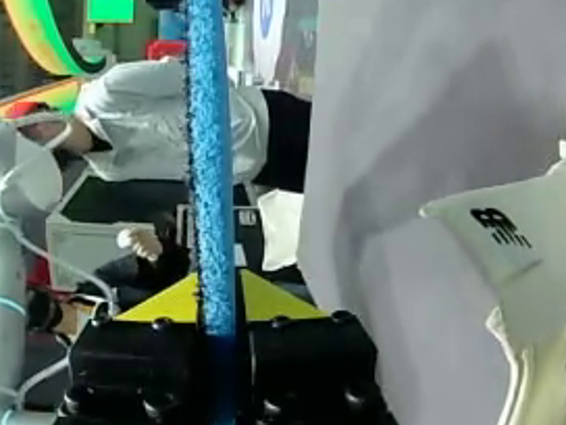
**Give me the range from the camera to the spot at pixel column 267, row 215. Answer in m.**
2.479

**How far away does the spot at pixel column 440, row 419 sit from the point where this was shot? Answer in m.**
0.419

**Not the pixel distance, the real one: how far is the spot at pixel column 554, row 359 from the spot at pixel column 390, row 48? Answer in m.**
0.453

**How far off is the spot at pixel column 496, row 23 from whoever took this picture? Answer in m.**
0.328

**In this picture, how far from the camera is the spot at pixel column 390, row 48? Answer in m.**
0.544

